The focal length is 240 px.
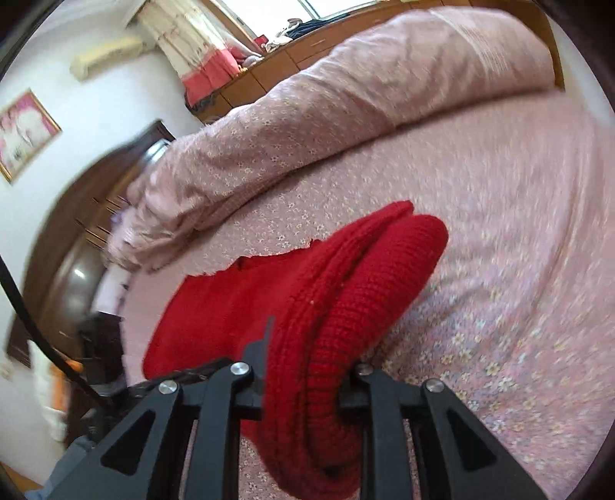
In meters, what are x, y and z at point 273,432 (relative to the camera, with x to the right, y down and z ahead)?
(-0.008, 0.058, 0.066)

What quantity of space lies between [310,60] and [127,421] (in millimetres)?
2144

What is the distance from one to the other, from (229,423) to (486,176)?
324 mm

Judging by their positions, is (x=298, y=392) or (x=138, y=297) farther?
(x=138, y=297)

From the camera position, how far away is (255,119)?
35.2cm

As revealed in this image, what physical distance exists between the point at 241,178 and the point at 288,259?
204 millimetres

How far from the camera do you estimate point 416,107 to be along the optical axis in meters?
0.288

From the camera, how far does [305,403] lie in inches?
2.78

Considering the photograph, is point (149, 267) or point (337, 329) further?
point (149, 267)

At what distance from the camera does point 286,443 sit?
0.064 meters

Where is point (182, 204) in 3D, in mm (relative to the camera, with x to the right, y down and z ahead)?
(-261, -133, 477)

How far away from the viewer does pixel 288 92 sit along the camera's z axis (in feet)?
1.090

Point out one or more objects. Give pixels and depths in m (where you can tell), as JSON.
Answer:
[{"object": "dark wooden headboard", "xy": [65, 238]}, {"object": "red garment", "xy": [345, 308], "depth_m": 0.087}]

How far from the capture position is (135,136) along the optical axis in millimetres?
1379

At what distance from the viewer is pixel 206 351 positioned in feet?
0.878

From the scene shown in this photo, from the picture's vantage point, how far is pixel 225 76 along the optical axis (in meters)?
1.626

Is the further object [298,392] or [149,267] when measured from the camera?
[149,267]
